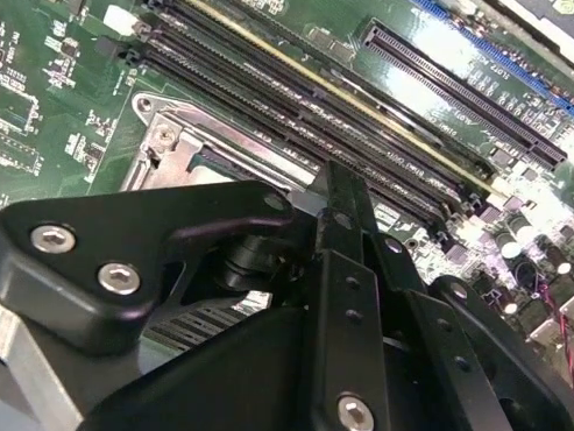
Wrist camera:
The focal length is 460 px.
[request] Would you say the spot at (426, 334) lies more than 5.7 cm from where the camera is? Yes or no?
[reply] Yes
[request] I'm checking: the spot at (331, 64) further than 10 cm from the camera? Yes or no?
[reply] Yes
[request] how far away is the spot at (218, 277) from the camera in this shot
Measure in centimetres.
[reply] 10.8
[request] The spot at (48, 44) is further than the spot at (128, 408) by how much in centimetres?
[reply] 11.7
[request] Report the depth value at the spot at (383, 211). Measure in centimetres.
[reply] 19.9
